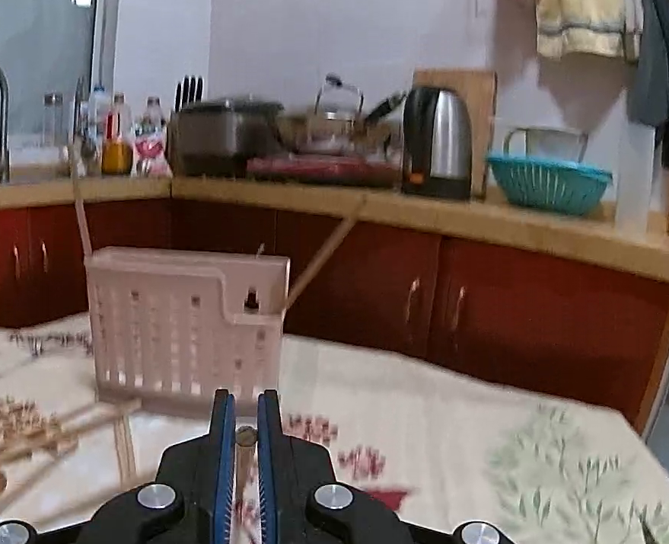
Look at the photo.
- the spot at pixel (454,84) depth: 120.8 centimeters.
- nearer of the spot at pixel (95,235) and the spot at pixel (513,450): The spot at pixel (513,450).
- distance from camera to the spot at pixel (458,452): 40.5 centimeters.
